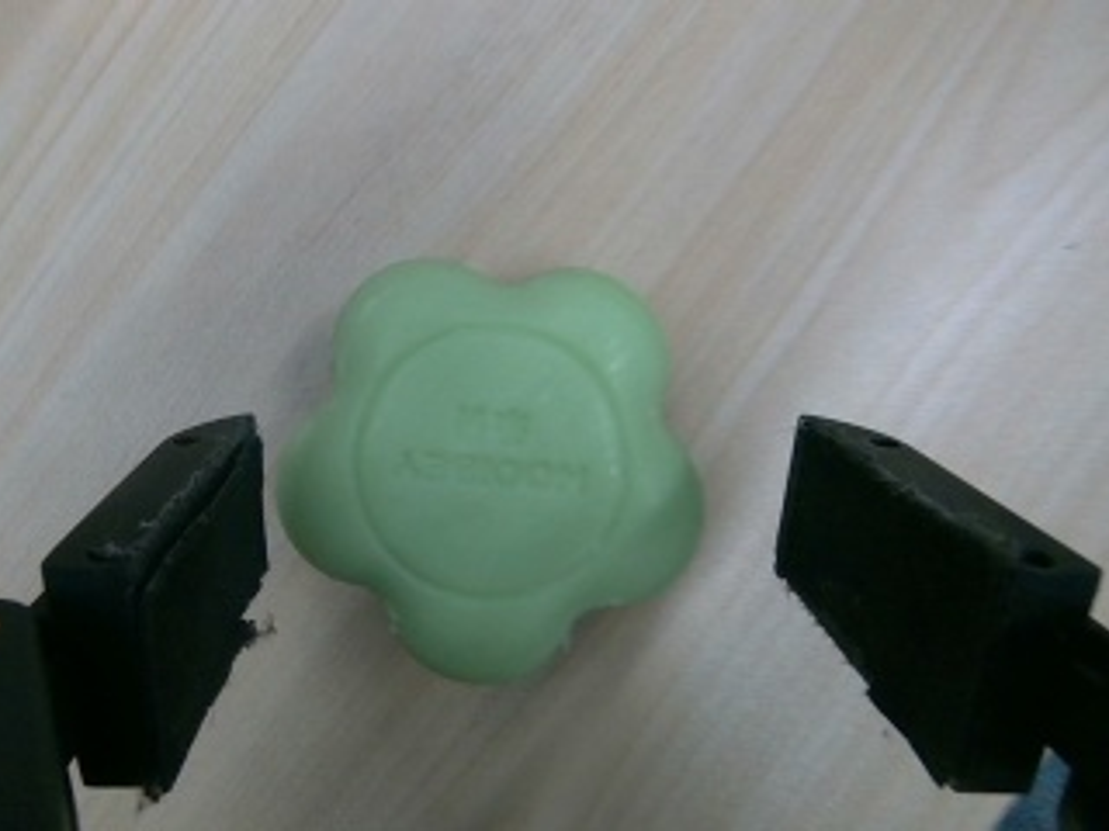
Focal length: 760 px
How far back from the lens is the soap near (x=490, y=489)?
4.2 in
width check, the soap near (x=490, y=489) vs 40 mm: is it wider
yes
